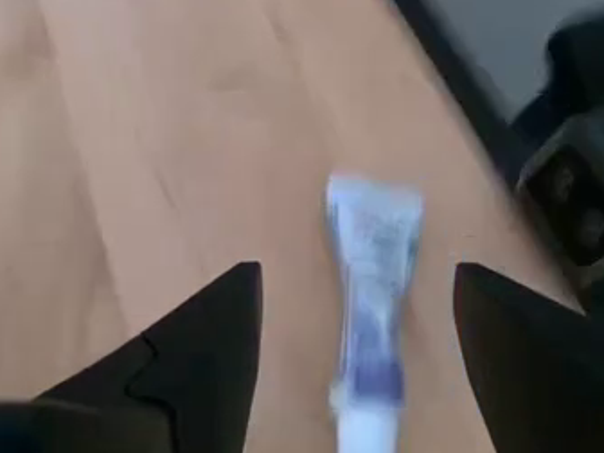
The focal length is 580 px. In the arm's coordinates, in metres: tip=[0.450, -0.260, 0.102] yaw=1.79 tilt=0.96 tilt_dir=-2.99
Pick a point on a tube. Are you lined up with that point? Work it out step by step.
Tube: pixel (371, 322)
Spot straight below the gripper: (316, 415)
Error right in the image ≈ 0.014 m
Error up in the image ≈ 0.022 m
Image right, in the arm's axes = (cos(yaw), sin(yaw)) = (cos(1.79), sin(1.79)) = (-0.217, 0.976)
Image up, in the arm's axes = (-sin(yaw), cos(yaw)) = (-0.976, -0.217)
Move = error right × image right + error up × image up = 0.014 × (-0.217, 0.976) + 0.022 × (-0.976, -0.217) = (-0.025, 0.009) m
Target = tip + move = (0.450, -0.260) + (-0.025, 0.009) = (0.425, -0.251) m
Distance to move = √((-0.025)² + 0.009²) = 0.027 m
Lined up (within 0.02 m)? 0.027 ≥ 0.02, so no
